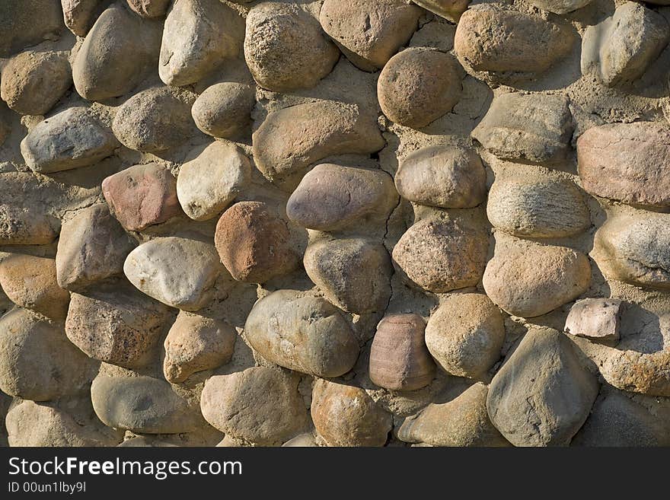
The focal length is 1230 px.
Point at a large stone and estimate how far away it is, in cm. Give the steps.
Location: (312, 135)
Opposite edges: (254, 149), (376, 122)
Apparent size = √((376 - 254)² + (149 - 122)²) = 125 px
Physical size ≈ 20.0 cm
Depth = focal length × physical size / apparent size = 1230 × 20.0 / 125 = 196.8 cm
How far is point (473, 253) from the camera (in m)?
1.876
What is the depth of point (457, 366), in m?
1.858
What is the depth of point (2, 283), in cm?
222.8
